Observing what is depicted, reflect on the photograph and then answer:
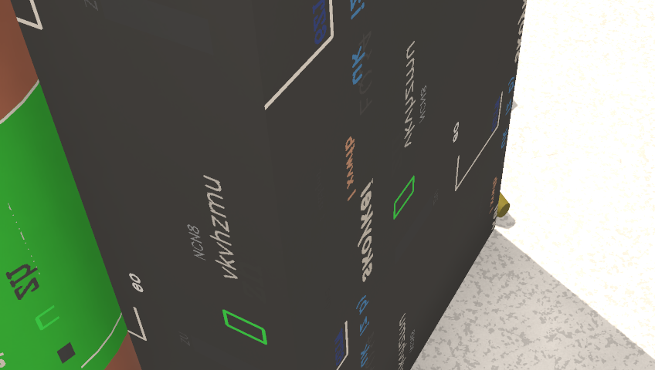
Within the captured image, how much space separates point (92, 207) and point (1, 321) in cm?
5.4

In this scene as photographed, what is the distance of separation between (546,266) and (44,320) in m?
0.212

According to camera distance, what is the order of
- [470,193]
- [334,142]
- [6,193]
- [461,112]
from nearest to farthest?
[334,142]
[6,193]
[461,112]
[470,193]

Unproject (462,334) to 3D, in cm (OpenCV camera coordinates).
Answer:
(5.5, 6.1, 35.3)

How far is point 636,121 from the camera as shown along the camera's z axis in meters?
0.439

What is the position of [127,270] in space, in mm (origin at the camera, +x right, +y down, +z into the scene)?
(-56, 24, 244)

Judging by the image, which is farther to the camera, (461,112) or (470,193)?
(470,193)

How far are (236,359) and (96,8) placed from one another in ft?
0.371

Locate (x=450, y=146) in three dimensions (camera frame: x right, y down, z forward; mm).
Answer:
(40, -13, 285)

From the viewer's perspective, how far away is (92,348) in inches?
11.47

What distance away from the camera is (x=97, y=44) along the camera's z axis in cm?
18.0

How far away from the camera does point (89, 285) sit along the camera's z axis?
0.915 ft

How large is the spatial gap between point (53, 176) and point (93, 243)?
0.037 meters

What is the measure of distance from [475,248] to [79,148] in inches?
8.04

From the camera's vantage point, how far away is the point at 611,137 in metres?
0.431

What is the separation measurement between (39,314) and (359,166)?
0.114 meters

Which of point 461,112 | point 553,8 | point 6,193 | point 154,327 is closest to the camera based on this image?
point 6,193

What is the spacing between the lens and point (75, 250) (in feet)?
0.872

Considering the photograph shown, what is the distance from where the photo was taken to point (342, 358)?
0.260 metres

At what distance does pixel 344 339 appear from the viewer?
0.840 feet

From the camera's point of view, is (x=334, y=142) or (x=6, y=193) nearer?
(x=334, y=142)

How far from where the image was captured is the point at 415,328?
1.073ft
